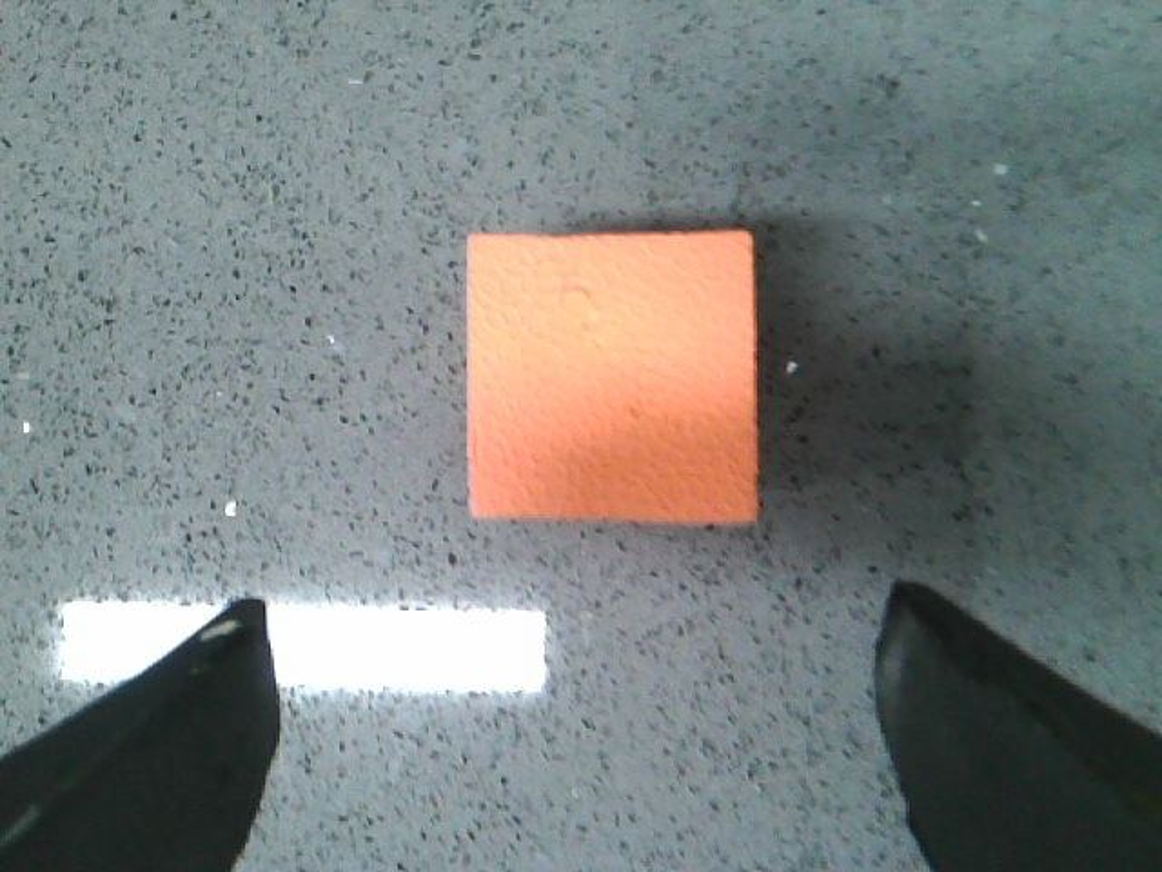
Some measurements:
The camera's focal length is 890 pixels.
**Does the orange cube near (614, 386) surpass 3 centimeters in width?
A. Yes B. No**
A.

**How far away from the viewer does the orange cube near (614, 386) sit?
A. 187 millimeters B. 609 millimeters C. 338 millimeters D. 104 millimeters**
A.

